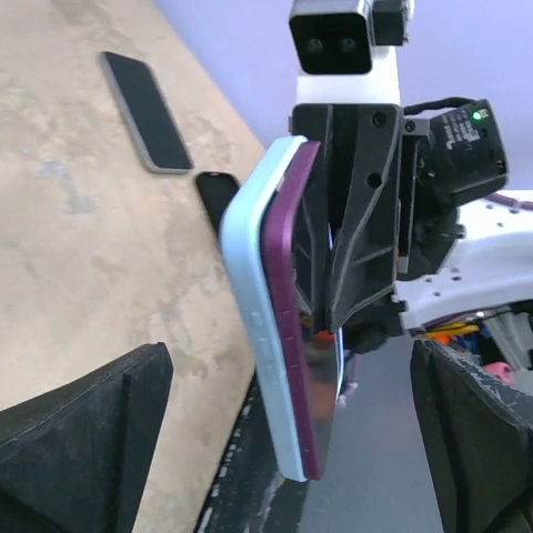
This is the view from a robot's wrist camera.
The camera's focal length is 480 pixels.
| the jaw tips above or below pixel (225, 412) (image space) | above |
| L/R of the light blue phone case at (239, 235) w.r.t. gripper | left |
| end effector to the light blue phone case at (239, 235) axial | 2 cm |
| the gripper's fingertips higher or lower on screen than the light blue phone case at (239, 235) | lower |
